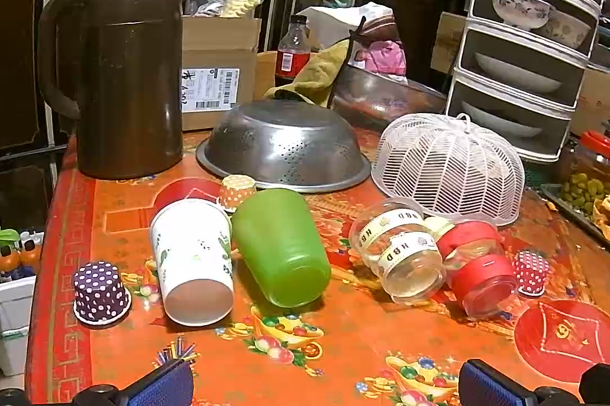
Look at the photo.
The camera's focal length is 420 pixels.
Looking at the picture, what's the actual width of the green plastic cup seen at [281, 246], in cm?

6.3 cm

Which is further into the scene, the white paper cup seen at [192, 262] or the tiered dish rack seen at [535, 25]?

The tiered dish rack

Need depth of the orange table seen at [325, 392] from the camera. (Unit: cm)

28.0 cm

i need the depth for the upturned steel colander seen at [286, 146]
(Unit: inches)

20.1 in

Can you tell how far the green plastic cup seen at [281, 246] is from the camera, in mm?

314 mm

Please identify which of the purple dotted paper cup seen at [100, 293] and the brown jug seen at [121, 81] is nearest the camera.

The purple dotted paper cup

